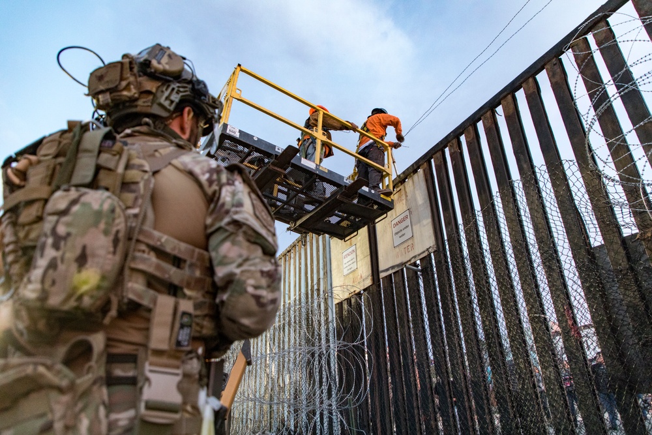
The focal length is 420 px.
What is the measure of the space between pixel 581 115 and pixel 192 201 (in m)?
5.45

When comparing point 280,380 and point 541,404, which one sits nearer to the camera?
point 541,404

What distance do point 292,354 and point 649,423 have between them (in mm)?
6419

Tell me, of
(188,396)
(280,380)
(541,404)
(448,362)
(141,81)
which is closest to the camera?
(188,396)

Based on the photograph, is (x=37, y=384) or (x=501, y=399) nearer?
(x=37, y=384)

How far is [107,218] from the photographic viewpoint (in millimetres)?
1397

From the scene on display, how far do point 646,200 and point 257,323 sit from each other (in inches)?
189

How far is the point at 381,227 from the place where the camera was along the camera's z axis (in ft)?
27.8

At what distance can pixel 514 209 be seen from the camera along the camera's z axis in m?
5.84

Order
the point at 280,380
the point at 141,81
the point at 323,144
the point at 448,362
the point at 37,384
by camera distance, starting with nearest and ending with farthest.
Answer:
the point at 37,384 → the point at 141,81 → the point at 448,362 → the point at 323,144 → the point at 280,380

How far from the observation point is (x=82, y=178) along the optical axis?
1.49 meters

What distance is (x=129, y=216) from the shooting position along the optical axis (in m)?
1.51

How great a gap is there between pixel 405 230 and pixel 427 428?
3276 millimetres

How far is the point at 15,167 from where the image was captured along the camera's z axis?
1.65 m

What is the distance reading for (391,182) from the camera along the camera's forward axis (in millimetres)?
7605

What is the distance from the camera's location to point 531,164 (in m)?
5.86

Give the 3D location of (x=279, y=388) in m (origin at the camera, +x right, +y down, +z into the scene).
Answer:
(-1.04, 3.82, 9.41)

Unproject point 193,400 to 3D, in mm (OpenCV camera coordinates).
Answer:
(-475, 656, 1506)

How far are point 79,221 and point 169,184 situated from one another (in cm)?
42

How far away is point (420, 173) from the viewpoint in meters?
7.82

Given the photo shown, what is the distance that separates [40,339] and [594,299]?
527 cm

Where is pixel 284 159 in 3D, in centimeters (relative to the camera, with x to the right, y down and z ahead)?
(-58, -82, 593)
